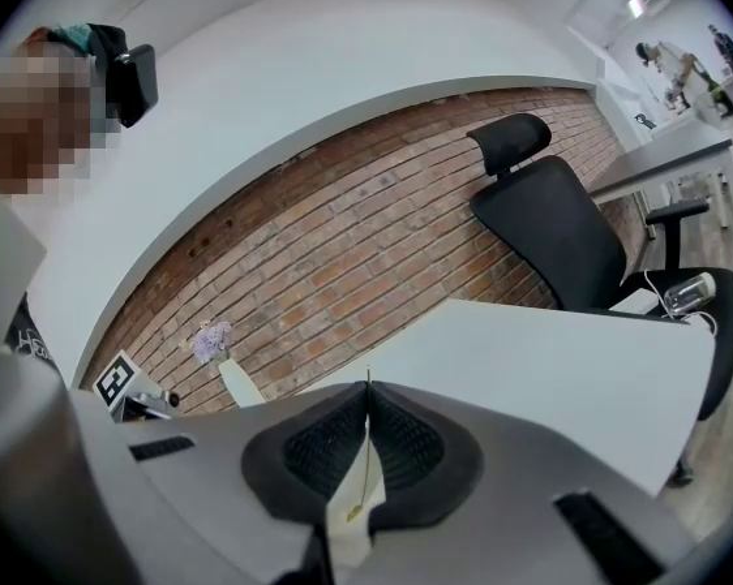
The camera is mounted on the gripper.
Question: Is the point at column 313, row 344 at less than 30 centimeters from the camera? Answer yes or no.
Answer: no

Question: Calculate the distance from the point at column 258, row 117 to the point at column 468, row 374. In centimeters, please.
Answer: roughly 88.1 centimeters

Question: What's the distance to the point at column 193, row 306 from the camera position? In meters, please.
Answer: roughly 0.611 meters

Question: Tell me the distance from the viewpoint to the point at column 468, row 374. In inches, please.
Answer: roughly 10.8 inches

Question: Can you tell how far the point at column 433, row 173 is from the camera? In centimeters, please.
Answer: roughly 63.0 centimeters

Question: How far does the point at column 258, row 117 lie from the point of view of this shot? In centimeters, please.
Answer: roughly 46.0 centimeters

